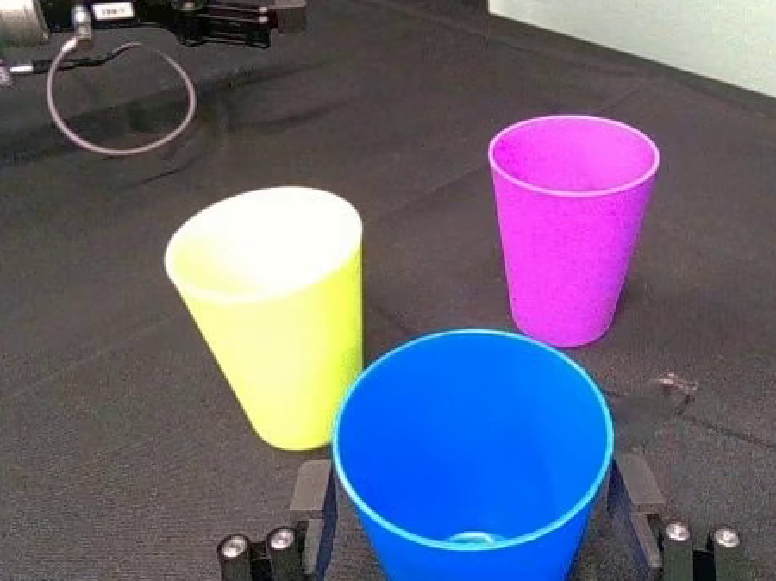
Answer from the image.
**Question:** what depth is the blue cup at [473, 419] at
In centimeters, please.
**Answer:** Around 18.6 cm

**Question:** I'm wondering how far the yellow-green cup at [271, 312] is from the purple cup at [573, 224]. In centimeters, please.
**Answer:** Around 10.9 cm

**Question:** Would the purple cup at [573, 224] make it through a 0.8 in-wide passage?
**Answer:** No

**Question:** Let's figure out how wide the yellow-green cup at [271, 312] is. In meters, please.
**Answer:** Around 0.054 m

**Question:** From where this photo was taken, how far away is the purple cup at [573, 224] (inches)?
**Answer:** Around 9.5 in

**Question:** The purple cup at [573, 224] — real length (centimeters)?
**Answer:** Around 9.6 cm

